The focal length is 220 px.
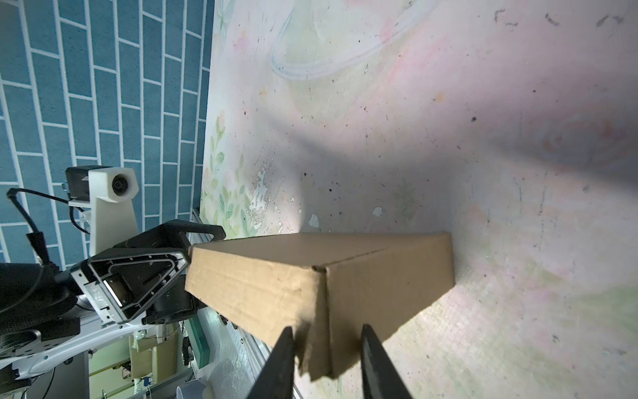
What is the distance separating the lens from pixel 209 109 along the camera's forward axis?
1.875ft

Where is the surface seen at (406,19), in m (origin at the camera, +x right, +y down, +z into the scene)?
(0.072, -0.157, 0.199)

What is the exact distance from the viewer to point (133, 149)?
1.883 feet

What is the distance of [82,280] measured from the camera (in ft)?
0.632

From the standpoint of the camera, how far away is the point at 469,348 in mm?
177

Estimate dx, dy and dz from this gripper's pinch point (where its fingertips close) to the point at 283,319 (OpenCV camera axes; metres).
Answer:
(-0.017, -0.006, 0.003)

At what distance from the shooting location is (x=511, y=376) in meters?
0.159

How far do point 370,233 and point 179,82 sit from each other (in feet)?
2.082

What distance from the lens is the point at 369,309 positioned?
10.2 cm

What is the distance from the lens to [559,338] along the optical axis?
14.0 cm

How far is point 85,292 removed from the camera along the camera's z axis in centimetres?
19.6

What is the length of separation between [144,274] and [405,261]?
0.226 meters

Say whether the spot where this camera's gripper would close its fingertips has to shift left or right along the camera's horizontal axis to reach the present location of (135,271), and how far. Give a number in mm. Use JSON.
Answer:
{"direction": "left", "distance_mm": 171}

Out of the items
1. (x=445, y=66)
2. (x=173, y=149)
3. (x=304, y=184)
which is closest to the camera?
(x=445, y=66)

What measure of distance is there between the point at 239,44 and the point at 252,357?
0.584 m

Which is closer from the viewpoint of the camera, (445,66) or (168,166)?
(445,66)

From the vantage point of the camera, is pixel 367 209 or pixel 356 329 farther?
pixel 367 209

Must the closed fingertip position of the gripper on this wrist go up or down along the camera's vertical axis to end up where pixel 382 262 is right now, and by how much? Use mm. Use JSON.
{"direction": "up", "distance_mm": 26}

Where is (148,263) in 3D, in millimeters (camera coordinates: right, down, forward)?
(-165, 47, 209)

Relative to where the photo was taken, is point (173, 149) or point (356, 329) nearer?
point (356, 329)

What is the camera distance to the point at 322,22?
27.2 centimetres

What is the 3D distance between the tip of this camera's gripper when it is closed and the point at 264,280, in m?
0.037

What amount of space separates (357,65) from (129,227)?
29.2cm

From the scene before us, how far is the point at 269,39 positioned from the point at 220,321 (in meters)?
0.604

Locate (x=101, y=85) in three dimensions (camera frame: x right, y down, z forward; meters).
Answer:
(-0.492, -0.255, 0.495)

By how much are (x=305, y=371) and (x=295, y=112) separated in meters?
0.301

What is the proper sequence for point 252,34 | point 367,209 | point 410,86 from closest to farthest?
1. point 410,86
2. point 367,209
3. point 252,34
